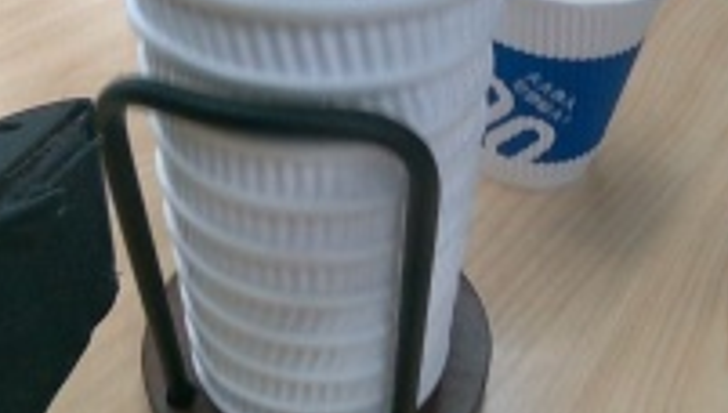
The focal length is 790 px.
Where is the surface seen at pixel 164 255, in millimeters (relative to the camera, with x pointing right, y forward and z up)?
(-71, 287, -17)

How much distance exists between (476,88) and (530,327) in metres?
0.128

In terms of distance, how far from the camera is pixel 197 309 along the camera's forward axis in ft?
0.672

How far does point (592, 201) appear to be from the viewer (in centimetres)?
31.4

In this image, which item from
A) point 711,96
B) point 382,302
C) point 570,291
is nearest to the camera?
point 382,302

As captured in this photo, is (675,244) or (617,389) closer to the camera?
(617,389)

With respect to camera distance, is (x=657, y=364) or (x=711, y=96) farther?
(x=711, y=96)

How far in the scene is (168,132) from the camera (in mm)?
166

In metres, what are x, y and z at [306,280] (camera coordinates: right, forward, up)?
(-0.013, 0.177, -0.016)

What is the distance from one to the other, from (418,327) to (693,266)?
15.2 centimetres

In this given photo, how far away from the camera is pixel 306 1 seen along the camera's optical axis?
128mm

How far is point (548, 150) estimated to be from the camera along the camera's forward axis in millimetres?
300

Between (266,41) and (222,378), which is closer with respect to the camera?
(266,41)

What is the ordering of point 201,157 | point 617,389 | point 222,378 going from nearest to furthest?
point 201,157, point 222,378, point 617,389

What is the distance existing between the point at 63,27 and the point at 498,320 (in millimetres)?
267

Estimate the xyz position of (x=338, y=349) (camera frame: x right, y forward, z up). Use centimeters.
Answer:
(-0.6, 19.4, -3.4)

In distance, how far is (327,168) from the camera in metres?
0.154

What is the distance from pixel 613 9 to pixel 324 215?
140 mm

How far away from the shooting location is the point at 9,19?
39.9 cm

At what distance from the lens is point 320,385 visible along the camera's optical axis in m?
0.203

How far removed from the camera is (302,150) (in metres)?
0.151

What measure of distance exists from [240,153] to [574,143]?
0.178m

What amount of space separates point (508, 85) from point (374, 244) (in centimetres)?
13.1
